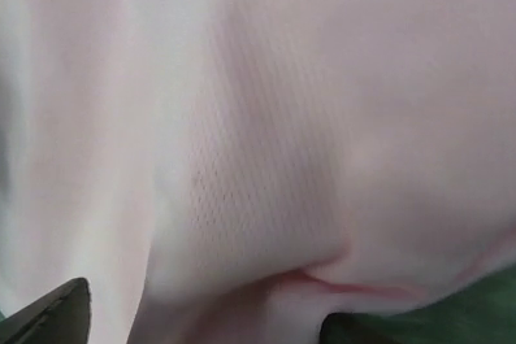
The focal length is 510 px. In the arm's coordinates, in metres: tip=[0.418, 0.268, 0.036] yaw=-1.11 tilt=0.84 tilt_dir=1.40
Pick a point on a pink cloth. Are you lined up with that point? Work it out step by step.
Pink cloth: at (258, 126)
Going straight down, the gripper lands at: (188, 291)
Offset right in the picture ≈ 0.024 m
Offset up in the picture ≈ 0.053 m
Picture right, in the arm's axes = (cos(yaw), sin(yaw)) = (cos(-1.11), sin(-1.11)) = (0.445, -0.896)
Picture up, in the arm's axes = (-sin(yaw), cos(yaw)) = (0.896, 0.445)
Move = offset right × picture right + offset up × picture up = 0.024 × (0.445, -0.896) + 0.053 × (0.896, 0.445) = (0.058, 0.002) m
Target = tip + move = (0.418, 0.268) + (0.058, 0.002) = (0.476, 0.270) m
Distance to move = √(0.058² + 0.002²) = 0.058 m
Lined up (within 0.02 m)? 0.058 ≥ 0.02, so no
